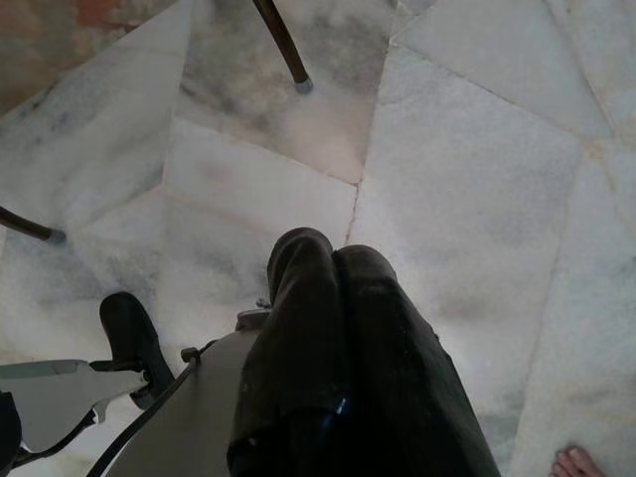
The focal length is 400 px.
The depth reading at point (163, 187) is 24.8 inches.
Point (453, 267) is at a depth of 24.6 inches.
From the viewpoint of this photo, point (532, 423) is 24.9 inches away.
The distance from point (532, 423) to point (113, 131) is 31.8 inches.
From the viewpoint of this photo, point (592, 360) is 24.7 inches away.
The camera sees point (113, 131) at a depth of 24.8 inches.
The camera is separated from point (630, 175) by 24.0 inches.
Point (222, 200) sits 24.7 inches from the camera.
